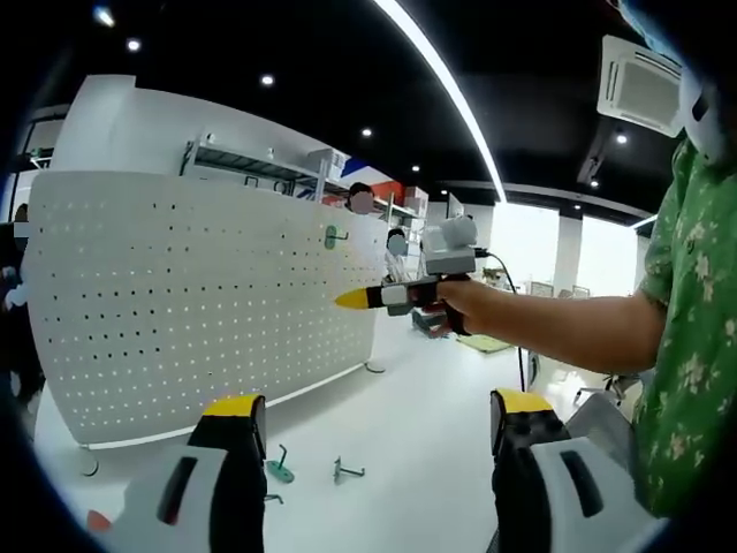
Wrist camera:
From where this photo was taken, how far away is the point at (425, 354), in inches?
29 inches.
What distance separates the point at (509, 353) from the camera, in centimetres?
80 centimetres.
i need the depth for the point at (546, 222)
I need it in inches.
180 inches.
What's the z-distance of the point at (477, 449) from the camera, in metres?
0.32 metres.
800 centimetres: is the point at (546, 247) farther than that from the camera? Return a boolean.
False
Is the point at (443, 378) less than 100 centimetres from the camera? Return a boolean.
True
